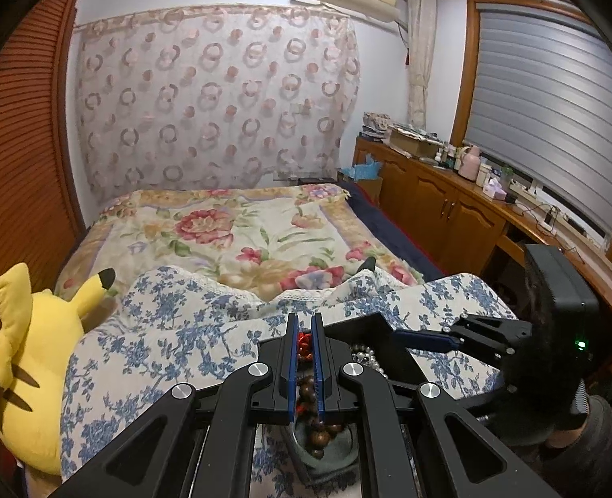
measured depth of the wooden counter seen at (466,210) ... 121 cm
the floral blanket seen at (240,234) ↔ the wooden counter seen at (466,210) distance ... 123 cm
dist the point at (212,74) to the point at (464,268) ... 215 cm
